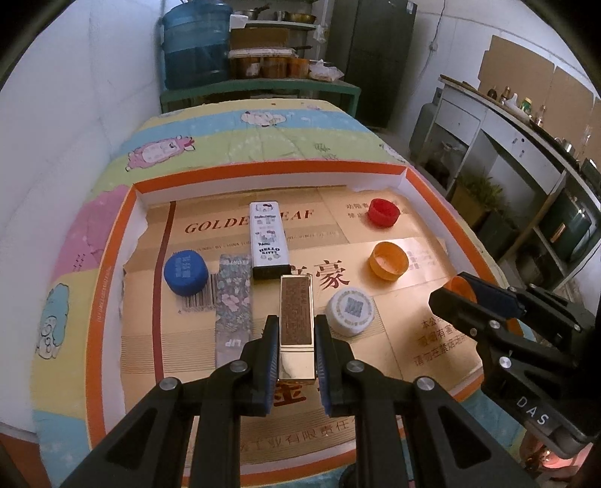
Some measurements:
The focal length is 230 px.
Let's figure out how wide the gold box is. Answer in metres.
0.016 m
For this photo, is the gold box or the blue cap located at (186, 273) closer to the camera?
the gold box
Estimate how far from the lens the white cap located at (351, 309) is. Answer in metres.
0.135 m
